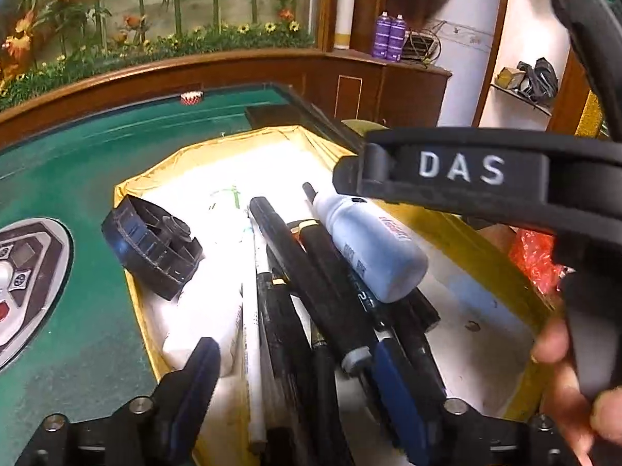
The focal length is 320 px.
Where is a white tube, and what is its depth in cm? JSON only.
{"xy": [208, 316], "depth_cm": 14.8}
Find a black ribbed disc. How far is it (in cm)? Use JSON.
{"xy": [151, 248], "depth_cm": 15.7}
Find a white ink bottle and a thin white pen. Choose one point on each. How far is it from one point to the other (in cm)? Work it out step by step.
White ink bottle: at (373, 248), depth ≈ 15.9 cm
Thin white pen: at (254, 357), depth ≈ 14.5 cm
Offset across the image ≈ 7.9 cm
Depth offset = 15.9 - 14.5 = 1.4 cm
Straight-line distance = √(offset across the image² + depth offset²) = √(7.9² + 1.4²) = 8.0 cm
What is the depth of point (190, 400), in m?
0.08
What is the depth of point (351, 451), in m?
0.13
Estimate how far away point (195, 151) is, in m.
0.26
